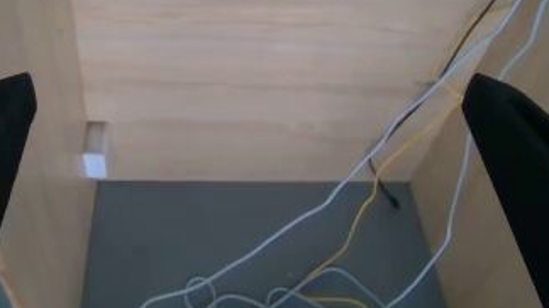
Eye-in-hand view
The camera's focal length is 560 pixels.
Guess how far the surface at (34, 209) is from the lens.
26.7 inches.

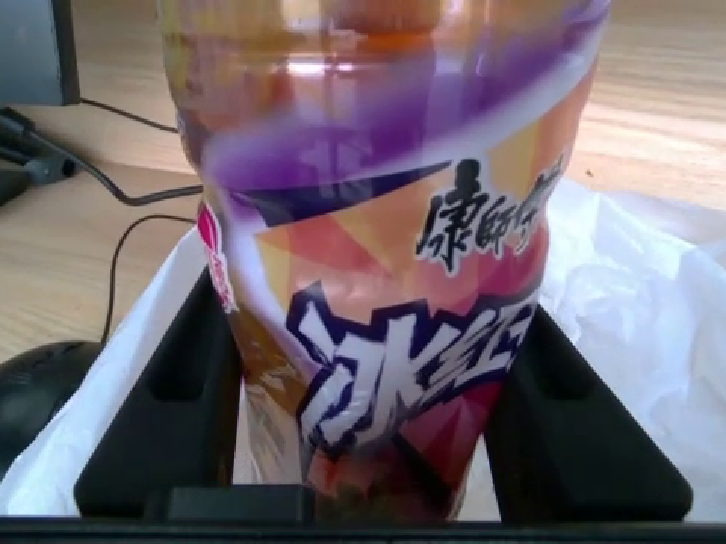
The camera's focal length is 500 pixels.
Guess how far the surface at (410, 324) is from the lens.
2.8 inches.

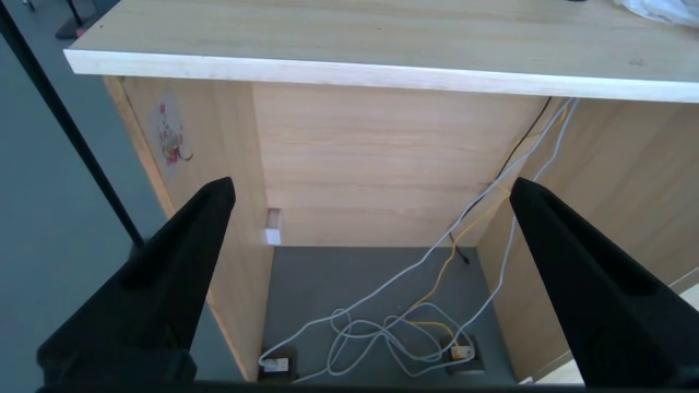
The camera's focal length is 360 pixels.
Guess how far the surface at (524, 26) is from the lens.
13.1 inches.

